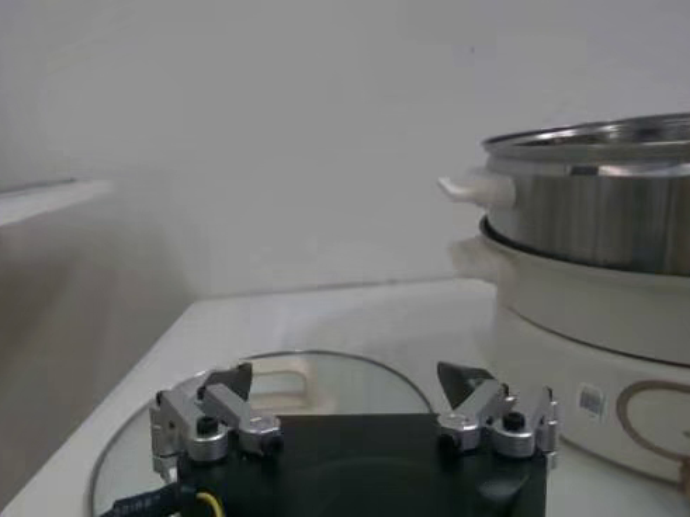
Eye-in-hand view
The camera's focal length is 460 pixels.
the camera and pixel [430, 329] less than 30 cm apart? no
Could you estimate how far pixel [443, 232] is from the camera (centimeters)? 70.7 cm
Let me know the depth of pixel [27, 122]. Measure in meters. 0.664 m
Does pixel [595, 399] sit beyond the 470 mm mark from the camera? no
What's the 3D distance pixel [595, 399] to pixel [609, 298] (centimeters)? 7.2 cm
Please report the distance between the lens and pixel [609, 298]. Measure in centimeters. 28.8 cm
